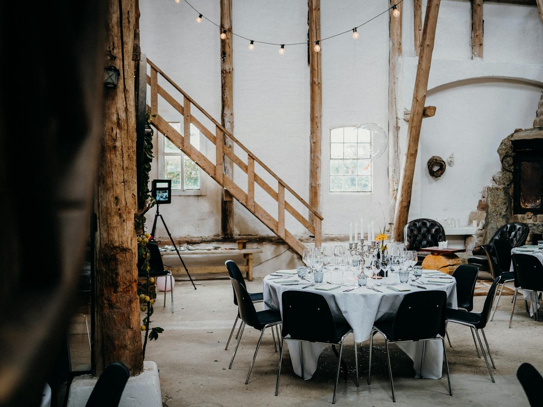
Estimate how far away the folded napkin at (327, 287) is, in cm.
476.6
